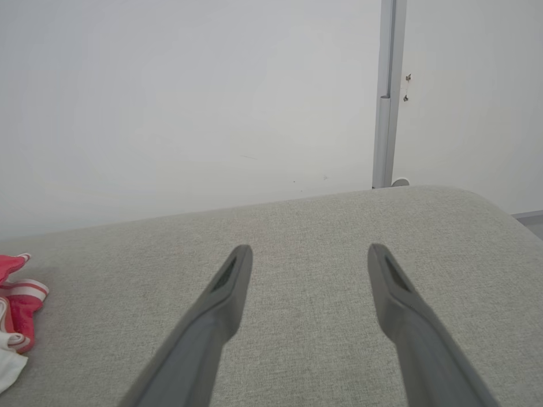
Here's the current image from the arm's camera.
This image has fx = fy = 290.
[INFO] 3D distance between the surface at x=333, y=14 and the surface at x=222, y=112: 25 cm
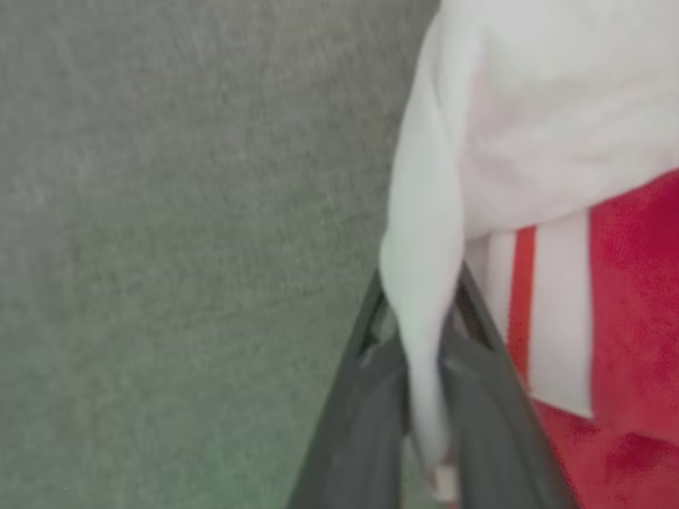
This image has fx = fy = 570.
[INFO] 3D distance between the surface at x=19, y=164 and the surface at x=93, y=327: 4 cm
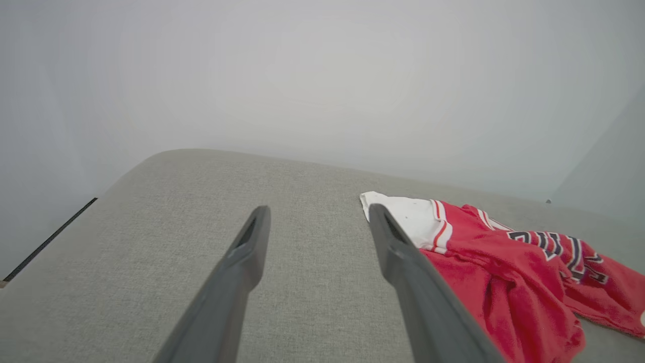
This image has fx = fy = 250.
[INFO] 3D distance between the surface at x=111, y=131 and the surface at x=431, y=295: 74 cm
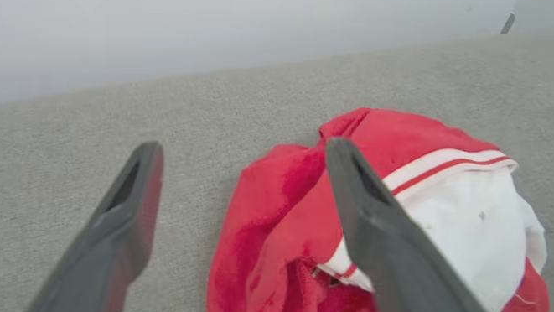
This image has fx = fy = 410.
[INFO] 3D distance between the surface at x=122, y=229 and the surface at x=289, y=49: 54 cm
